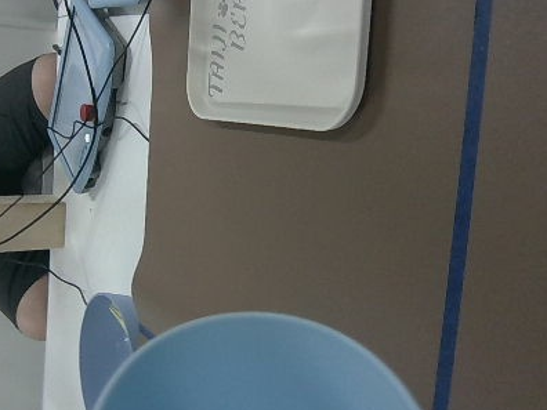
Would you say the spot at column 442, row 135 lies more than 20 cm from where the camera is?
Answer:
Yes.
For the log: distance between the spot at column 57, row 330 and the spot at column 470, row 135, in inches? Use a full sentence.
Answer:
The estimated distance from the spot at column 470, row 135 to the spot at column 57, row 330 is 43.1 in.
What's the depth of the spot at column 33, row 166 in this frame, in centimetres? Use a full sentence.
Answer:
The spot at column 33, row 166 appears at a camera distance of 144.7 cm.
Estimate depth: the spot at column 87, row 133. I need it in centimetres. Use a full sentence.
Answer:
The camera sees the spot at column 87, row 133 at a depth of 102.0 cm.
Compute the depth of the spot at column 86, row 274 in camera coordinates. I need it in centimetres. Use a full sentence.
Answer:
The spot at column 86, row 274 lies at roughly 112.0 cm from the camera.
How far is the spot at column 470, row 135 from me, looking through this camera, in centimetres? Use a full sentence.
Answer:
The spot at column 470, row 135 has a depth from the camera of 35.1 cm.
